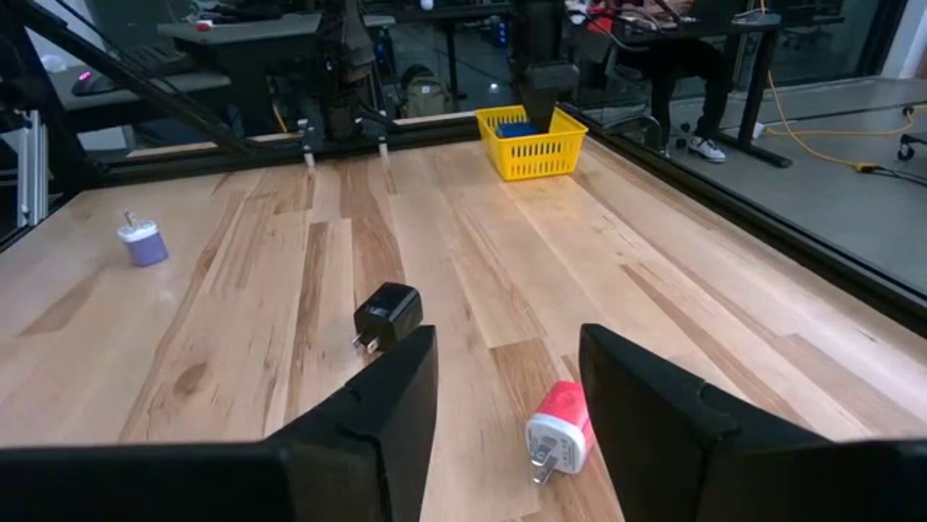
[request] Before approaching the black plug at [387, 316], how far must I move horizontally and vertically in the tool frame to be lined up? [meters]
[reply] 0.066m to the left, 0.086m down
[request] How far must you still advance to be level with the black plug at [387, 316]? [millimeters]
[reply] 180mm
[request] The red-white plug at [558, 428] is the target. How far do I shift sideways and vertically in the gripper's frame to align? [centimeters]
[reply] 3.1cm to the right, 9.5cm down
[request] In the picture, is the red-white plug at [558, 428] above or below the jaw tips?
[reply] below
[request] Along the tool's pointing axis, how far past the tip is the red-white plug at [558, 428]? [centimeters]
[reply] 8.3cm
